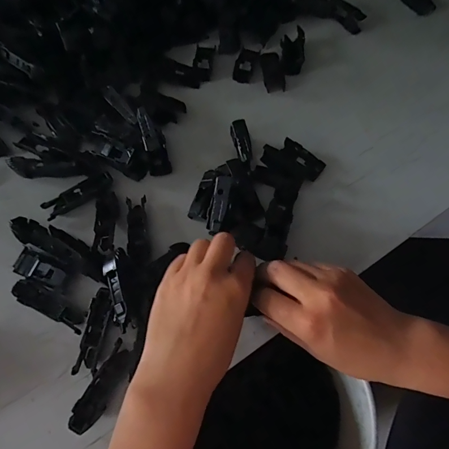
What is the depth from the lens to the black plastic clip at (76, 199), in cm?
35.5
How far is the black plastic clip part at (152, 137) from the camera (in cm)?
36.8
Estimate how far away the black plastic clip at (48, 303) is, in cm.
31.3
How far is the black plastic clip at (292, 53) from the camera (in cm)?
43.4
